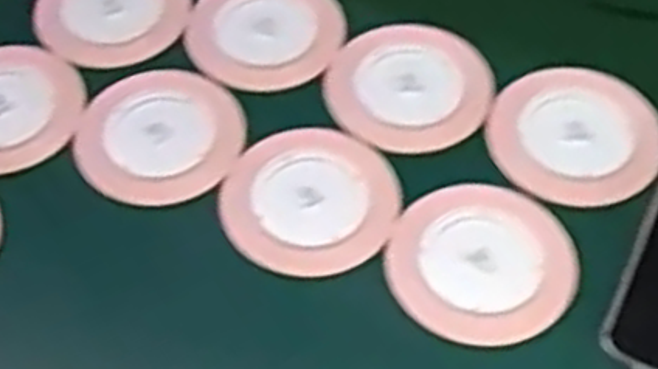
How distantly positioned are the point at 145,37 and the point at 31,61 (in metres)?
0.08

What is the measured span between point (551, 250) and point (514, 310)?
0.138 ft

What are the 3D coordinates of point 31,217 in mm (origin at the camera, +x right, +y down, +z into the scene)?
(-176, 20, 635)

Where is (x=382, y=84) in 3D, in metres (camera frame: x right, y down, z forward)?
(0.033, -0.063, 0.684)

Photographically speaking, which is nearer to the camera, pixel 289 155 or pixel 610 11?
pixel 289 155

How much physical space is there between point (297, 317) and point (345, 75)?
0.18m

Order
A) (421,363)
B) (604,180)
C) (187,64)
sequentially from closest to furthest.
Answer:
(421,363) < (604,180) < (187,64)

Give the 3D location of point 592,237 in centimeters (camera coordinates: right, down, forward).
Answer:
(14.7, 3.0, 61.6)

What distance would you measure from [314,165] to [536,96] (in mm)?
145

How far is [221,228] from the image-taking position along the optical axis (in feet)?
2.06

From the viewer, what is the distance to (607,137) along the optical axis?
0.66 m

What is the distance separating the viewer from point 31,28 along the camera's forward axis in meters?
0.71

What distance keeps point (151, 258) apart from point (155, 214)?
0.03 metres

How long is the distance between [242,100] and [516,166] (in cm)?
17.6

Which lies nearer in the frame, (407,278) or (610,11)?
(407,278)

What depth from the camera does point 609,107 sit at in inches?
26.43

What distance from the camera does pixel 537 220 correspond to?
0.62 m

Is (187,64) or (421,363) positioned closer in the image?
(421,363)

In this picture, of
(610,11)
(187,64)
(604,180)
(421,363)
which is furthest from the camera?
(610,11)

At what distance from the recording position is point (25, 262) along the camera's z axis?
61.8 centimetres

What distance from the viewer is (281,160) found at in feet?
2.15

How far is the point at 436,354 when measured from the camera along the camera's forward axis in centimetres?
58.5

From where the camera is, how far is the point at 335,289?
0.61m
